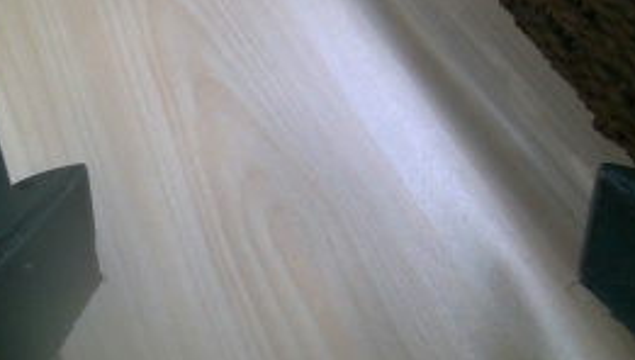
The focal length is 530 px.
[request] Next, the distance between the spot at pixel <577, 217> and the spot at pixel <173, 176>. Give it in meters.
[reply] 0.112 m or so.
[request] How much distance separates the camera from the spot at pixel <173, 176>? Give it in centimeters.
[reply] Roughly 15.9 cm.
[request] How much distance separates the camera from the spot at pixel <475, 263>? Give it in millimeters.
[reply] Roughly 137 mm from the viewpoint.
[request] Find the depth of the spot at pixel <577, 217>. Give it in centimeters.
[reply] The camera is 13.7 cm from the spot at pixel <577, 217>.
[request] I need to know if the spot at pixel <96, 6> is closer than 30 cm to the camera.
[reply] yes
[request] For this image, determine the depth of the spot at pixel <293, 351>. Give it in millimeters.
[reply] Its depth is about 139 mm.
